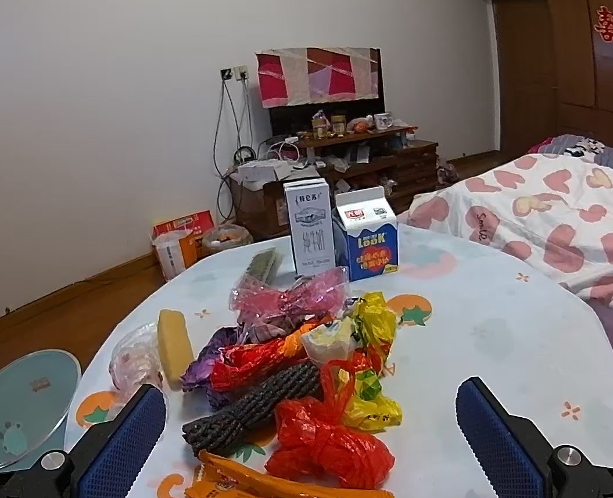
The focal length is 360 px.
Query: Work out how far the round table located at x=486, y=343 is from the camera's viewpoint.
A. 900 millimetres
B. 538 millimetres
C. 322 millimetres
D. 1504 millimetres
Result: C. 322 millimetres
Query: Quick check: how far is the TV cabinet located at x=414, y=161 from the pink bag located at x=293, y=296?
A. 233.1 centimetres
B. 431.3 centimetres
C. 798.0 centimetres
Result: A. 233.1 centimetres
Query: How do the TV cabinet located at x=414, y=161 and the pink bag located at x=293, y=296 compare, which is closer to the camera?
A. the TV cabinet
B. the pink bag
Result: B. the pink bag
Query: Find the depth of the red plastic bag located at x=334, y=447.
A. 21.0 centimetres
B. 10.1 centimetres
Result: A. 21.0 centimetres
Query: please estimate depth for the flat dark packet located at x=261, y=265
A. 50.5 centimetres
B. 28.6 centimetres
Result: A. 50.5 centimetres
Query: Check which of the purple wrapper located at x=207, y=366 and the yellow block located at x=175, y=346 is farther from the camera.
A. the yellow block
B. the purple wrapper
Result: A. the yellow block
